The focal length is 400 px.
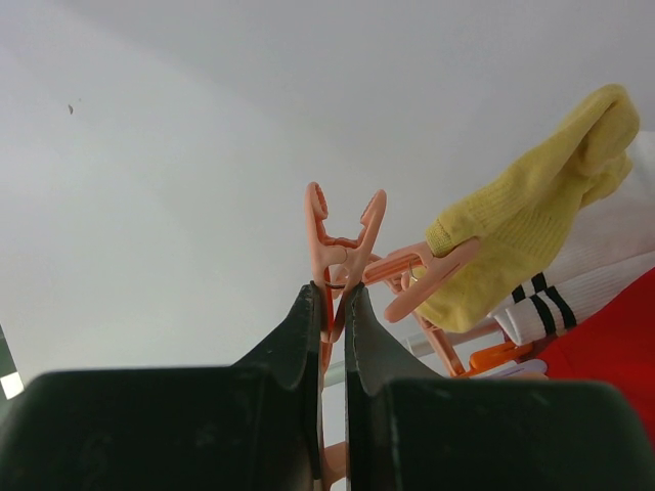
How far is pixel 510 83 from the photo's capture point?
1.454ft

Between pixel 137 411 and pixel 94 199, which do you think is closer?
pixel 137 411

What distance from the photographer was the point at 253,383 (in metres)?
0.034

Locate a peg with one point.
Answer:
[340,256]

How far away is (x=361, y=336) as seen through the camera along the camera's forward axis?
9.6 centimetres

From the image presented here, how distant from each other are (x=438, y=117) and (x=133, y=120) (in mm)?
386

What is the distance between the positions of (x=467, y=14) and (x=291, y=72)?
0.691 feet

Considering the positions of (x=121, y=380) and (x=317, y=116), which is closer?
(x=121, y=380)

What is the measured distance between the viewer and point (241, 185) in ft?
1.656

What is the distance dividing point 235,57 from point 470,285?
0.429 metres

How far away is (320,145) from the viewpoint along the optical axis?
0.485 m

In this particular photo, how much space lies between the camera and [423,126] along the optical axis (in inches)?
18.23

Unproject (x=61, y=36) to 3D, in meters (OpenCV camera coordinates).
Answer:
(-0.355, -0.275, 0.519)

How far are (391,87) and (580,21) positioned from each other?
0.210 m

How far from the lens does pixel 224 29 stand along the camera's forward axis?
48.9 cm

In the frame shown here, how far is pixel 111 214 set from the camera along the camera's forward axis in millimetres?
534

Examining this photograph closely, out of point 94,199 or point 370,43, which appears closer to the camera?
point 370,43

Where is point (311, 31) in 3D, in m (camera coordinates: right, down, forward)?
(-0.025, -0.256, 0.474)
